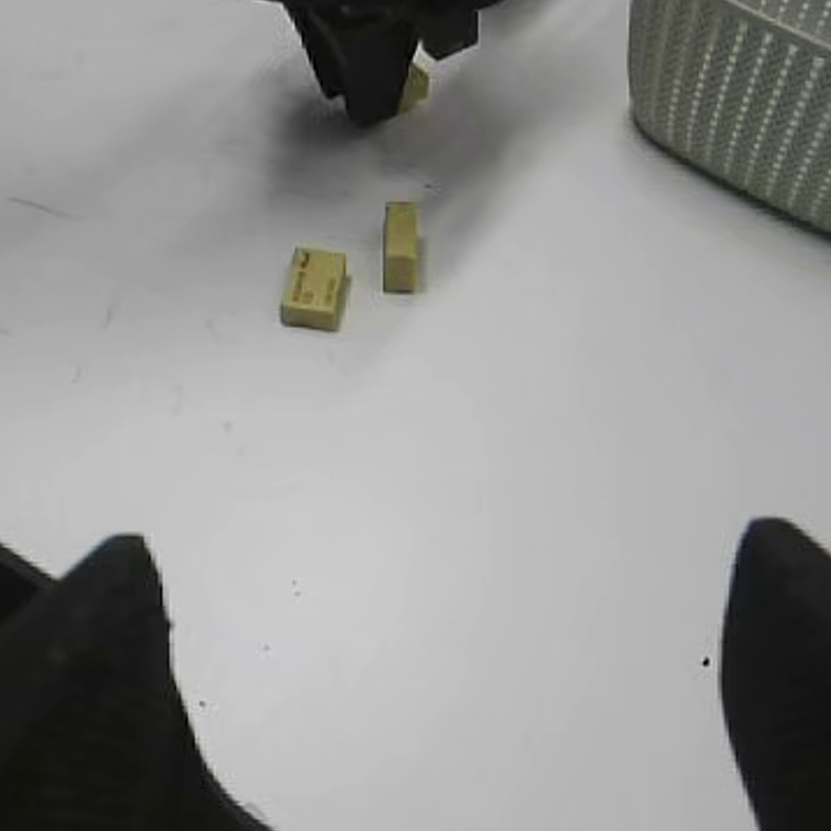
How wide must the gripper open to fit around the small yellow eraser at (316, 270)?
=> 0.022 m.
